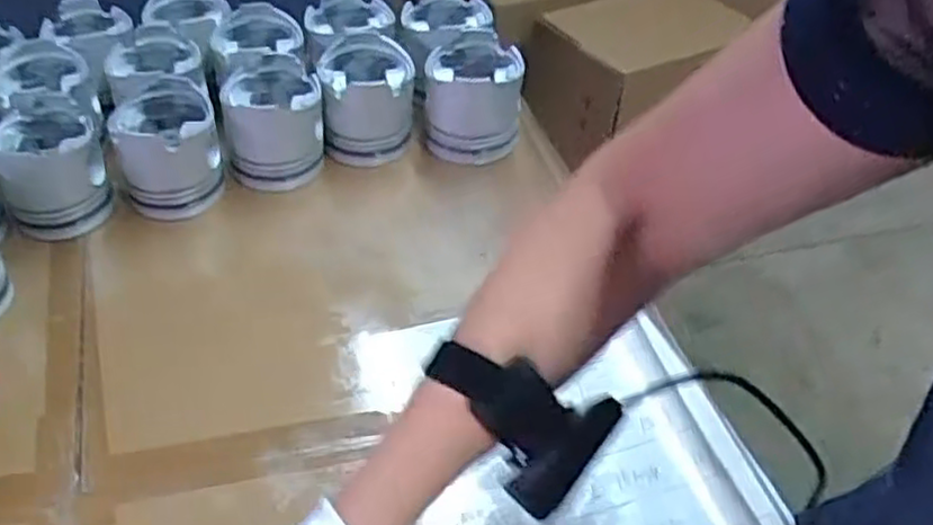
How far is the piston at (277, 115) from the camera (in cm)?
77.5
